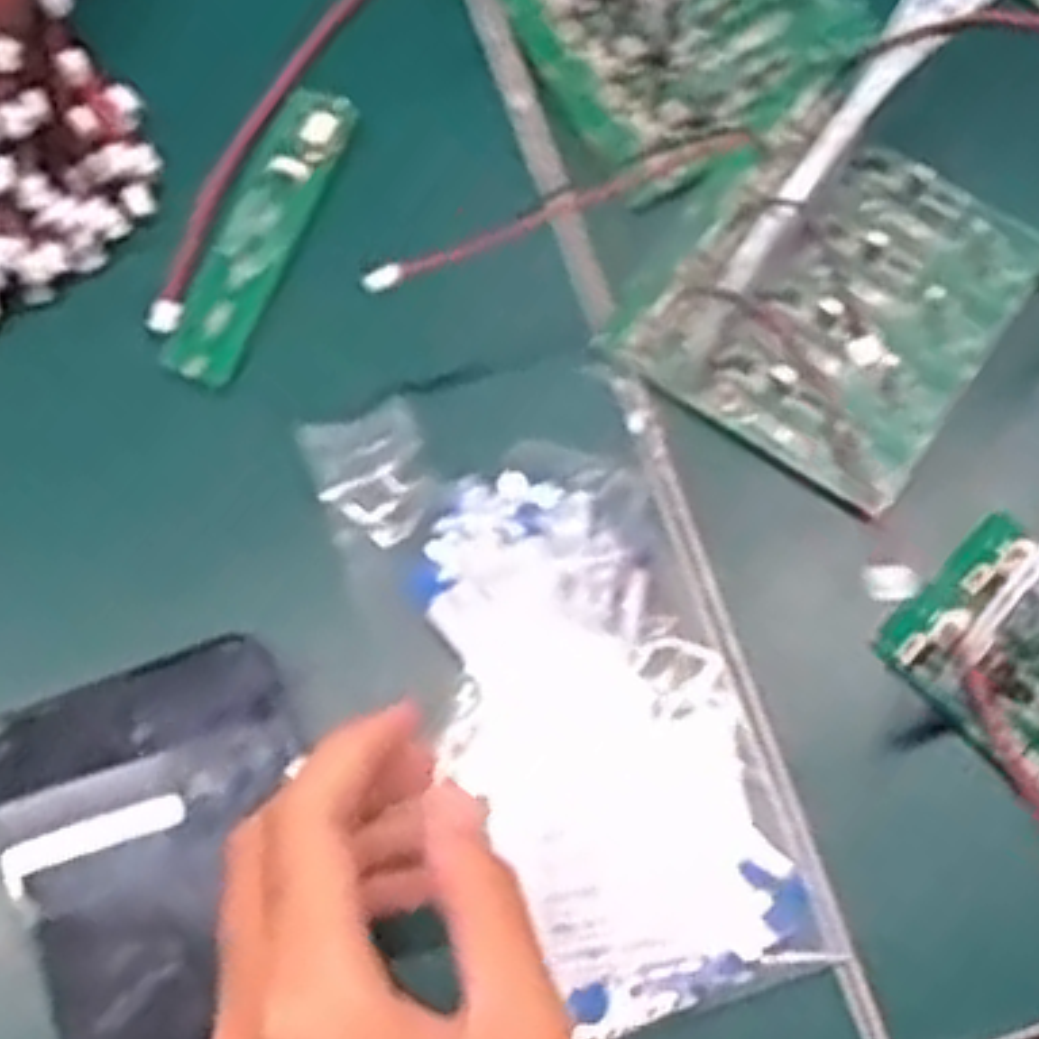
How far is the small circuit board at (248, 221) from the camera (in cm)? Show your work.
Edge pixels: (330, 93), (185, 379)
Actual size ≈ 8.1 cm
Size in pixels = sqrt((330 - 185)^2 + (379 - 93)^2) = 321 px
Focal length ≈ 1670 px
Distance = focal length * actual size / size in pixels = 1670 * 8.1 / 321 = 42.1 cm
